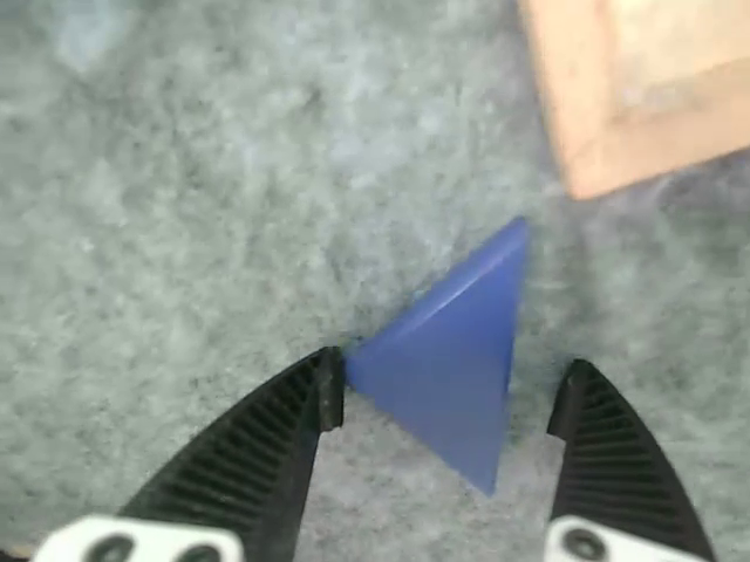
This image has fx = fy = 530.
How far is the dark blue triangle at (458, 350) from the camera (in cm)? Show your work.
Actual span: about 2.9 cm
Edge pixels: (368, 340), (511, 356)
Span in the image = sqrt((511 - 368)^2 + (356 - 340)^2) = 144 px
Distance = focal length * actual span / span in the image = 530 * 2.9 / 144 = 10.7 cm
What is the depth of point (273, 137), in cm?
9.6
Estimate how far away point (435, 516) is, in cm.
13.9
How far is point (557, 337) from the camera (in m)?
0.113
